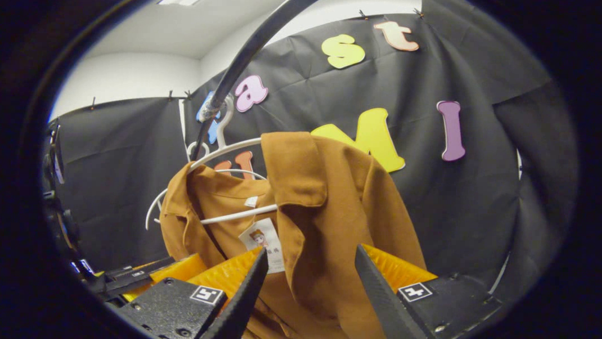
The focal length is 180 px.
Q1. Pixel (385, 270) further away than pixel (354, 286)? (Y/N)
A1. N

Q2. Can you tell me which is farther away, pixel (314, 250) or pixel (406, 204)?
A2. Pixel (406, 204)

Q3. Say the depth of pixel (411, 245).
A3. 0.169 m

Q4. From where this photo was taken, how far away is pixel (359, 172)?
A4. 0.183 m

